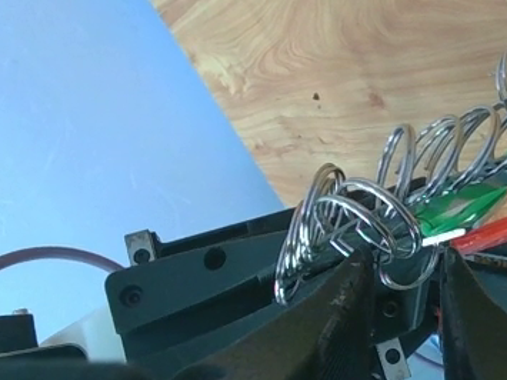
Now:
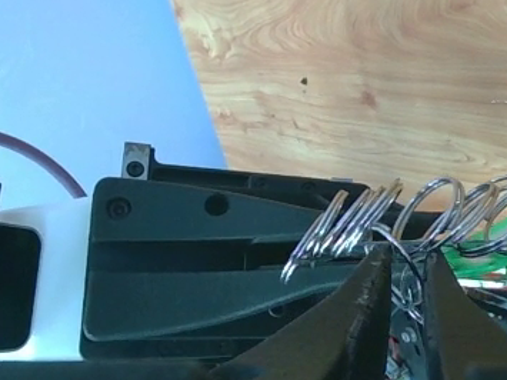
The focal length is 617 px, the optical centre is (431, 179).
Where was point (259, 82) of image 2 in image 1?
[278, 107]
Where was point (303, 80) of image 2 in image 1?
[315, 96]
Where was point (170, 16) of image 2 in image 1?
[187, 64]
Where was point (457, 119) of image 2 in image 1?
[461, 100]
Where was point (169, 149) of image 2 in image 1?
[218, 190]
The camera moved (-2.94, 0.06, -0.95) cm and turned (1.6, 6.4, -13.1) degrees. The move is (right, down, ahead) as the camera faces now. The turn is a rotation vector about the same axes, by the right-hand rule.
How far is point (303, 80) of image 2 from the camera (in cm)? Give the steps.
Same point in image 1: (315, 96)
Lens distortion: small
With the camera's turn undone = (315, 96) rotated by (-1.6, -6.4, 13.1) degrees = (264, 79)
Disparity in x = 264 − 303 = -39 px
Pixels from centre = 264 − 431 = -167 px
Depth = (focal length × move right − pixels from centre × move ahead) / disparity = (617 × (-2.94) − (-167) × (-0.95)) / (-39) = (-1813.98 − 158.65) / (-39) = -1972.63 / (-39) = 50.6 cm
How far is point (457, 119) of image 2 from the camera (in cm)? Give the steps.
Same point in image 1: (461, 100)
Lens distortion: small
With the camera's turn undone = (461, 100) rotated by (-1.6, -6.4, 13.1) degrees = (408, 118)
Disparity in x = 408 − 457 = -49 px
Pixels from centre = 408 − 431 = -23 px
Depth = (focal length × move right − pixels from centre × move ahead) / disparity = (617 × (-2.94) − (-23) × (-0.95)) / (-49) = (-1813.98 − 21.85) / (-49) = -1835.83 / (-49) = 37.5 cm
